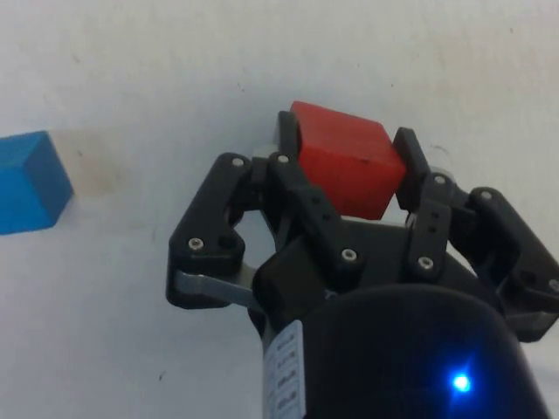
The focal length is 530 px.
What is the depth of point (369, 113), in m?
0.369
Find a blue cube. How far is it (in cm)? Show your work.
Position in the image: (31, 182)
Opposite edges: (36, 132), (36, 230)
Size in the image = 230 − 132 = 98 px
Actual size ≈ 6.7 cm
Depth = focal length × actual size ÷ size in the image = 530 × 6.7 ÷ 98 = 36.2 cm
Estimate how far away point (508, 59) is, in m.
0.350
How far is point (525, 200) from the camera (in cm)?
41.3
